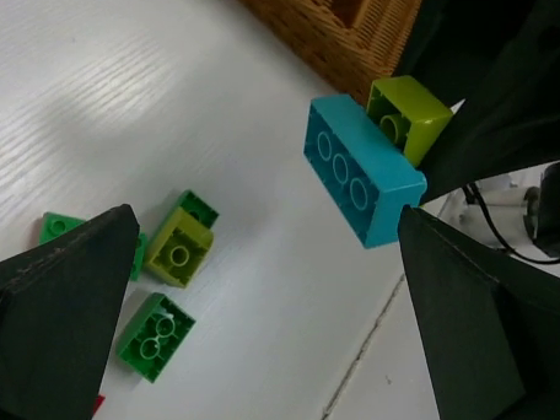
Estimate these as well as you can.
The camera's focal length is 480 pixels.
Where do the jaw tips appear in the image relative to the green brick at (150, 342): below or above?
The jaw tips appear above the green brick at (150, 342) in the image.
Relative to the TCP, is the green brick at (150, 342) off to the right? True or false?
False
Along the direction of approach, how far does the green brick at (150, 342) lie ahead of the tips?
Around 31 mm to go.
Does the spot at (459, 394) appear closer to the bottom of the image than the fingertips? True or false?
True.
